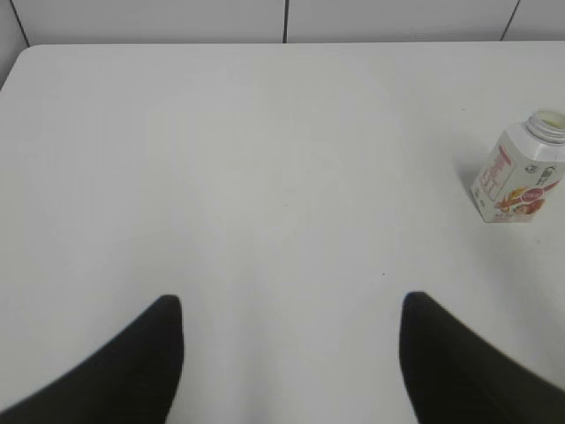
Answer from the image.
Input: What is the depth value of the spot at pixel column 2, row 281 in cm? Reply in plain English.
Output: It's about 34.0 centimetres away.
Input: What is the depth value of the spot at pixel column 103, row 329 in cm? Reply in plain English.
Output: Somewhere near 31.6 centimetres.
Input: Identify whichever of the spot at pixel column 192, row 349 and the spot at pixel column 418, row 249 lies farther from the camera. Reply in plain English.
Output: The spot at pixel column 418, row 249, it's more distant.
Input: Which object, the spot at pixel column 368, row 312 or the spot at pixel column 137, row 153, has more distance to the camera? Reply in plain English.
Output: The spot at pixel column 137, row 153 is farther.
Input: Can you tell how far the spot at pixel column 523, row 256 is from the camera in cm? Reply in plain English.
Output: Approximately 38.0 centimetres.
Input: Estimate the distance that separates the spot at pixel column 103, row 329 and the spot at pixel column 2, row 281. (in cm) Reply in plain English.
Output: Best guess: 9.7 centimetres.
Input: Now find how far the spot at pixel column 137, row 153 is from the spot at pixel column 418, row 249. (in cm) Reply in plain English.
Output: I'd say 29.2 centimetres.
